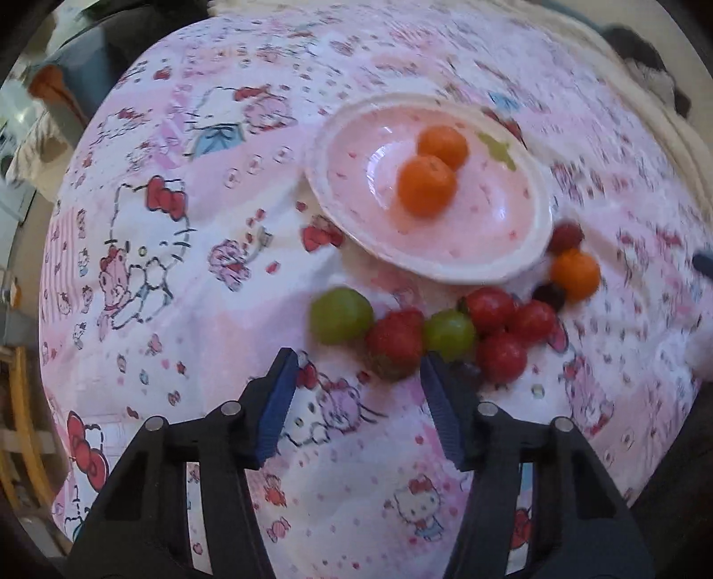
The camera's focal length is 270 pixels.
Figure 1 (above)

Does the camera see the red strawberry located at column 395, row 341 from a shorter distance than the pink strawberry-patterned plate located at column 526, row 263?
yes
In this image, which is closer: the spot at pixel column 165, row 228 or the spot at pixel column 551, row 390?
the spot at pixel column 551, row 390
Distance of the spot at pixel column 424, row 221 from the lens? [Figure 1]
0.192 m
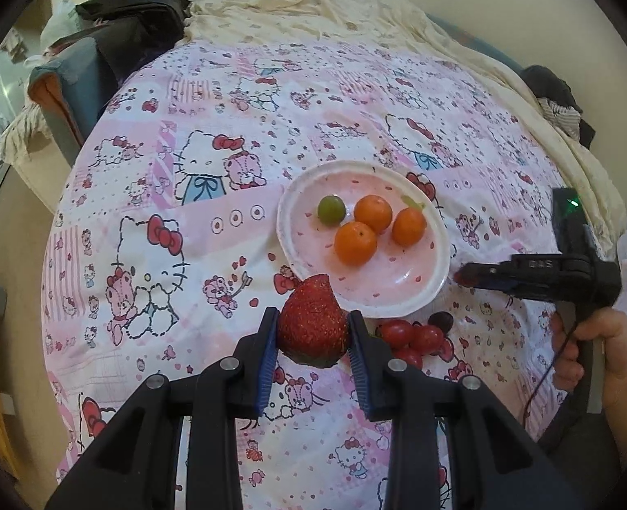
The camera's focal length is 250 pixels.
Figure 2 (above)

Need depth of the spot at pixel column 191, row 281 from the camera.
0.223 m
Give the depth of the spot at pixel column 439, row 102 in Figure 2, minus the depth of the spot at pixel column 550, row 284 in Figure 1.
0.301 m
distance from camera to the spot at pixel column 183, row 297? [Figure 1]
0.146 m
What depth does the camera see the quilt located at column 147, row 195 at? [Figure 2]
0.229 m
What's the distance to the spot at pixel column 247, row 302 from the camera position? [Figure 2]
0.219 m
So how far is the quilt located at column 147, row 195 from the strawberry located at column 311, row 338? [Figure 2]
0.245 m
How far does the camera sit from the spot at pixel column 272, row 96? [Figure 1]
0.216 m
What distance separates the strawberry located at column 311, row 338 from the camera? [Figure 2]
0.098 m
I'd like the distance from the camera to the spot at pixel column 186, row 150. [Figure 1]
0.188 m
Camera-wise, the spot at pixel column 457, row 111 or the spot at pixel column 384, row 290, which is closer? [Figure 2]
the spot at pixel column 384, row 290
